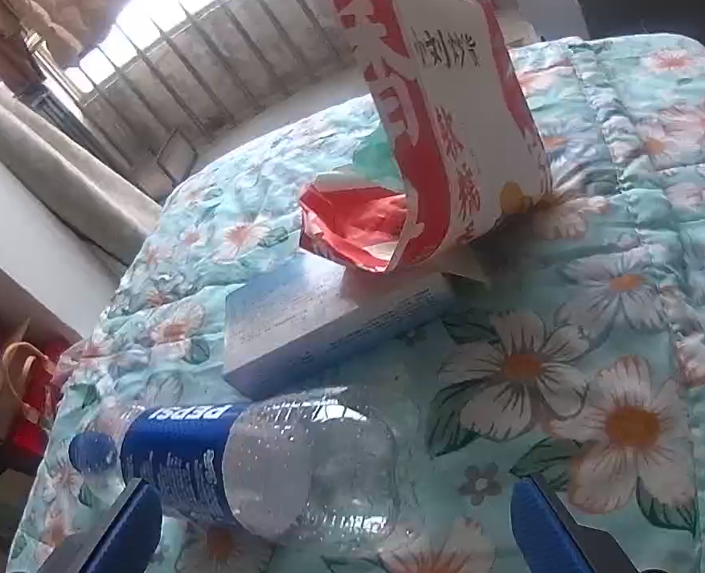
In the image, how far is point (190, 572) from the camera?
8.70 inches

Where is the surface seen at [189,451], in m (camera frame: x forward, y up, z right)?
(0.198, -0.070, -0.071)

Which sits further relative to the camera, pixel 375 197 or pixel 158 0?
pixel 158 0

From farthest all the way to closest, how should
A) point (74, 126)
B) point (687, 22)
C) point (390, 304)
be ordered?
point (74, 126) > point (687, 22) > point (390, 304)

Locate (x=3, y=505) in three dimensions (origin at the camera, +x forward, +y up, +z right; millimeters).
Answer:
(984, -552, -943)

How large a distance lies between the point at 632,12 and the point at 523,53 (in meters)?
0.56

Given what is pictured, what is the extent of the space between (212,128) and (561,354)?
2.46m

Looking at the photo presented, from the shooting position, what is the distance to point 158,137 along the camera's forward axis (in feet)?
7.81

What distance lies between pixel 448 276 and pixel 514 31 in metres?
1.84

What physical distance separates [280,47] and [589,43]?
6.528 feet

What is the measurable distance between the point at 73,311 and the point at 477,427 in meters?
1.35

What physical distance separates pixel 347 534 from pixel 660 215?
0.754ft

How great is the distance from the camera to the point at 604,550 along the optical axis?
0.249ft

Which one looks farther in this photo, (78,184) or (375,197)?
(78,184)

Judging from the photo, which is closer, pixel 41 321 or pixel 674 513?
pixel 674 513

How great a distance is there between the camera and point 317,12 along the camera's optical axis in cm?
199.2

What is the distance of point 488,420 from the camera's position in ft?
0.68

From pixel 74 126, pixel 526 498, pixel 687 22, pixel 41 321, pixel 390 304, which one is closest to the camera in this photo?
pixel 526 498

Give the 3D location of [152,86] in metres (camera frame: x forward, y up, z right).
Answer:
(2.181, 1.027, -0.974)

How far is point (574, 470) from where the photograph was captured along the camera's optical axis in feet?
0.57

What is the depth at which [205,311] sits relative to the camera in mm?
367

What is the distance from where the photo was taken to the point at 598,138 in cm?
29.4

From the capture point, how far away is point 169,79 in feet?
7.12
